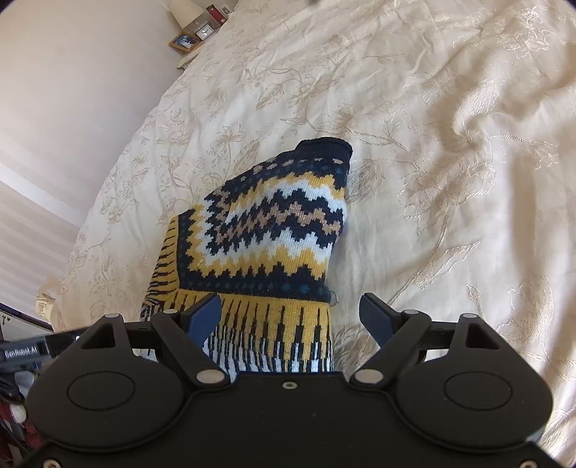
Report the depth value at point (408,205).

7.5 in

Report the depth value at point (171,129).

21.4 in

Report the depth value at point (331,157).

8.8 in

